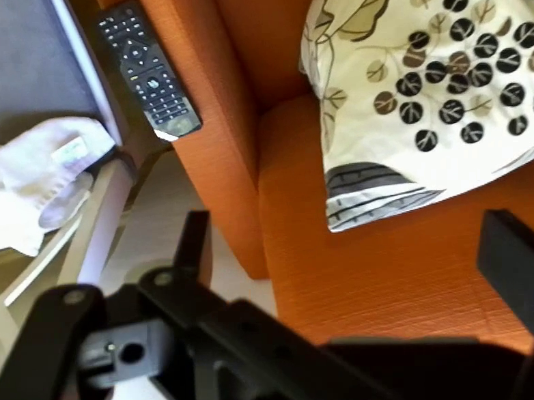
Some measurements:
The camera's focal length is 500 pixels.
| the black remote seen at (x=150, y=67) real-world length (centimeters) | 15.9 |
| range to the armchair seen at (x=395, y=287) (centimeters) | 46.5 |
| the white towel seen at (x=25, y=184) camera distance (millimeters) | 763 |
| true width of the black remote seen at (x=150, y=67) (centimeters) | 5.2 |
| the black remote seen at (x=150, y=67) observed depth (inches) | 21.4 |
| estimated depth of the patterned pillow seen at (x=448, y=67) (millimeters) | 430 |
